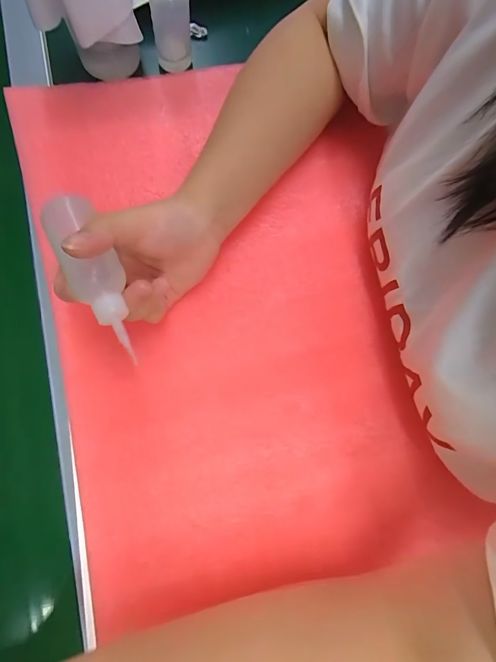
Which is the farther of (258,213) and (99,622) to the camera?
(258,213)

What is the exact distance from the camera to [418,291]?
248mm

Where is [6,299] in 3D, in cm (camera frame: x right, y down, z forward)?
(-76.0, -10.0, 99.3)

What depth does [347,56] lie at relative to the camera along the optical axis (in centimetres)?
26.8

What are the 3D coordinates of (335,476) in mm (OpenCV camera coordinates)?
(70, 118, 277)

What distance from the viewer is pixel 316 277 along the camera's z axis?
0.31 metres

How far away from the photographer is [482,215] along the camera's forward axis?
0.20m

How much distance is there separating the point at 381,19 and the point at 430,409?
10.92 inches

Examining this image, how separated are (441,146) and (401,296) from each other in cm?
10.3

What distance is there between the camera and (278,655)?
20.2 centimetres

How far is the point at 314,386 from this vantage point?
0.29 metres

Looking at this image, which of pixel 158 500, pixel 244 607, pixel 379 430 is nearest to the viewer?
pixel 244 607

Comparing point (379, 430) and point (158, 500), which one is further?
point (379, 430)

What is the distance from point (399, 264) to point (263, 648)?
270 millimetres

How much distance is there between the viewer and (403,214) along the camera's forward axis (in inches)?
9.66

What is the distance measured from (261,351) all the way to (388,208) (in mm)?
150

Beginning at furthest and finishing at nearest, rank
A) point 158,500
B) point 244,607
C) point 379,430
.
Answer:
point 379,430, point 158,500, point 244,607

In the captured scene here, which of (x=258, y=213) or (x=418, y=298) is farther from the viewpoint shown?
(x=258, y=213)

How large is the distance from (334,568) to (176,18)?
50.7 centimetres

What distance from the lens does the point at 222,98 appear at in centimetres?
33.3

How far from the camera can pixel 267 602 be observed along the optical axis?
0.752 ft

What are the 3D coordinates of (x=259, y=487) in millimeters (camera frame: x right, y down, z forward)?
(8, 125, 269)

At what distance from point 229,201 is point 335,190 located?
124mm
